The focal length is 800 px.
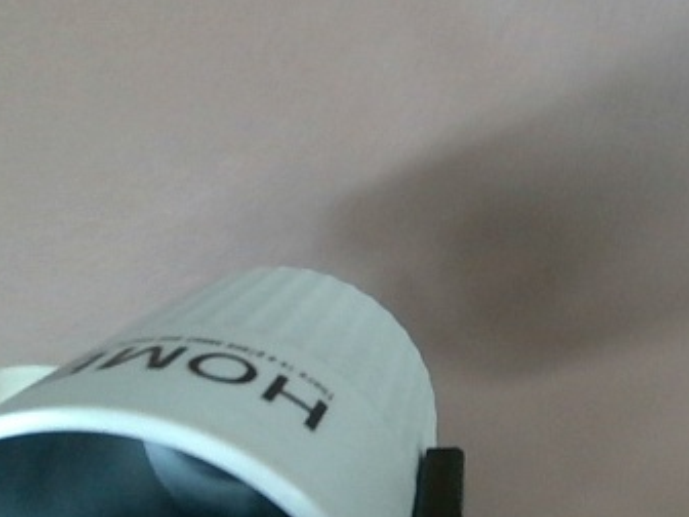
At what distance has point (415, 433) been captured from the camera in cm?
15.6

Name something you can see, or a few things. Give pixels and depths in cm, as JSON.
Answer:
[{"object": "cup", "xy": [253, 390], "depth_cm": 12.6}]

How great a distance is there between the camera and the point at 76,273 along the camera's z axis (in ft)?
1.02

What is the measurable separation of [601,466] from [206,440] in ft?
0.63

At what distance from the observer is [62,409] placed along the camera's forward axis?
11.7cm

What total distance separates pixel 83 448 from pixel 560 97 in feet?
0.54

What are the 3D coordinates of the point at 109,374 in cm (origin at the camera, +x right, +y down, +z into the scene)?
(-3.4, 1.7, 12.7)

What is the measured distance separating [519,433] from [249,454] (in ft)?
0.59

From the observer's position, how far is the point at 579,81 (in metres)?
0.24

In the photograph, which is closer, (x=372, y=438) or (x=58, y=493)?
(x=372, y=438)

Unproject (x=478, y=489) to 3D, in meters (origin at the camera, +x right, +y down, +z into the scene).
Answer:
(0.048, 0.081, 0.282)

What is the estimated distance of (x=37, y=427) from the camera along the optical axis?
118mm

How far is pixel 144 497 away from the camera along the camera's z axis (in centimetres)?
20.8

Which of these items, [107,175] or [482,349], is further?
[107,175]

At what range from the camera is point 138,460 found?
20.9cm

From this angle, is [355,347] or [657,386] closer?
[355,347]

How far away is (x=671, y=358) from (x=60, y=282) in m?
0.22

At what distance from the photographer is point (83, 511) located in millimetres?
192
